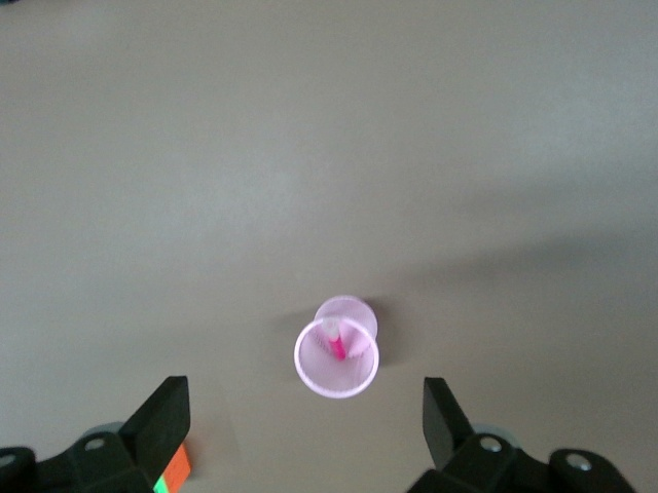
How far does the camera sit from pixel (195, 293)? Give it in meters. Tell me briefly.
0.538 m or so.

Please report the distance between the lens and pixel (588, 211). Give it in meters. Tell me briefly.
Looks like 0.461 m.

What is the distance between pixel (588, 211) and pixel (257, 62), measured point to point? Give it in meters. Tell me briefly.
Straight line: 0.433 m.

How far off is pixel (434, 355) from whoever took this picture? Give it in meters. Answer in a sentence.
The camera is 0.508 m from pixel (434, 355).

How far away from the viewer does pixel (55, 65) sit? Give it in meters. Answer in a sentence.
It's about 0.519 m away.

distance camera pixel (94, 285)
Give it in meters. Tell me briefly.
Around 0.555 m.

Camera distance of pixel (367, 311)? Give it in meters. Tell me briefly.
About 0.493 m from the camera.

